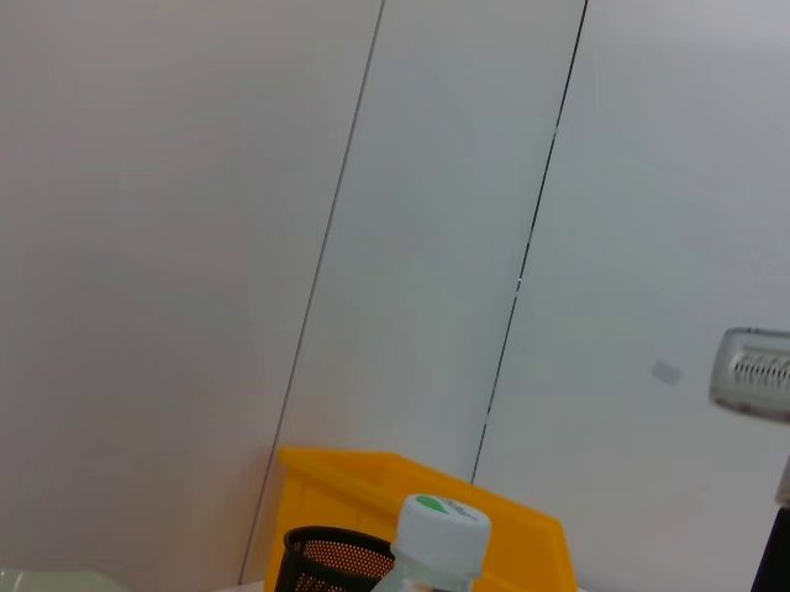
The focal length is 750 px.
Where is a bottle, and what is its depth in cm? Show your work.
Location: (440, 548)
Edge pixels: (395, 541), (481, 563)
Size in pixels = sqrt((481 - 395)**2 + (563 - 541)**2) = 89 px
Physical size ~ 3.0 cm
Distance from the camera = focal length * physical size / size in pixels = 750 * 3.0 / 89 = 25.3 cm
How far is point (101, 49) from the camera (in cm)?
44.4
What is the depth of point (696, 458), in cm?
85.6
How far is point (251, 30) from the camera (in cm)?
53.5
